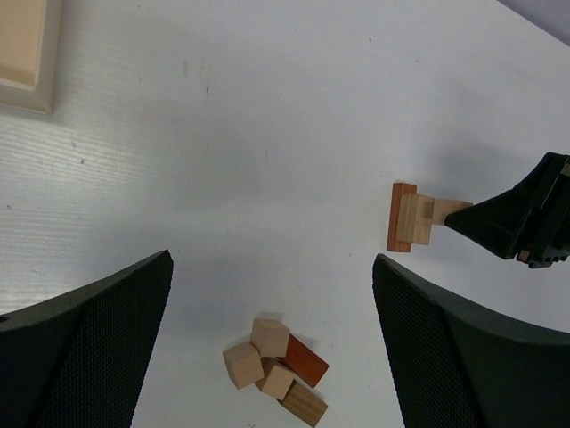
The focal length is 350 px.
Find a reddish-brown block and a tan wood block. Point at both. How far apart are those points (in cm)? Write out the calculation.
Reddish-brown block: at (301, 360), depth ≈ 38.1 cm
Tan wood block: at (276, 383), depth ≈ 36.1 cm
Gap across the image ≈ 3.1 cm
Depth gap = 38.1 - 36.1 = 2.0 cm
Straight-line distance = √(gap across the image² + depth gap²) = √(3.1² + 2.0²) = 3.7 cm
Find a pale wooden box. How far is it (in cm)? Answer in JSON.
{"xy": [28, 21], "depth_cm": 28.0}
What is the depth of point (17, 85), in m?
0.235
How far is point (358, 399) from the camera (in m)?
0.448
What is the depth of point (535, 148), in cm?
60.1
